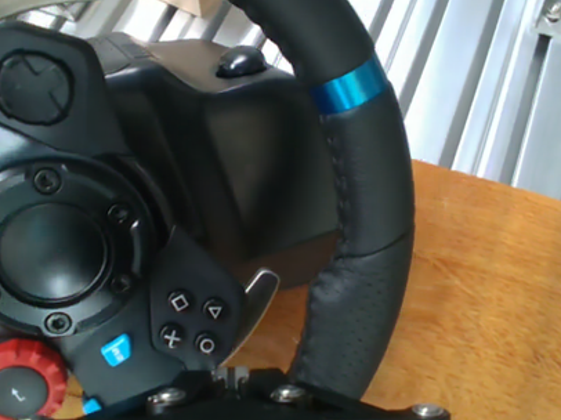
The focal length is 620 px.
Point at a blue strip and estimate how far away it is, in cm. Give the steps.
Pixel: (347, 91)
Edges: (320, 108), (383, 71)
Apparent size = sqrt((383 - 320)^2 + (108 - 71)^2) = 73 px
Real size: about 2.3 cm
Distance from the camera = focal length * real size / apparent size = 620 * 2.3 / 73 = 19.5 cm
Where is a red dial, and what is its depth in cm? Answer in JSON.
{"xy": [18, 383], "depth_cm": 22.7}
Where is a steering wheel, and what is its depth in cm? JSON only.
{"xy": [365, 223], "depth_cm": 22.3}
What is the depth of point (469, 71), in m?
0.46
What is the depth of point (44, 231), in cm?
22.1
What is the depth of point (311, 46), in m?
0.20
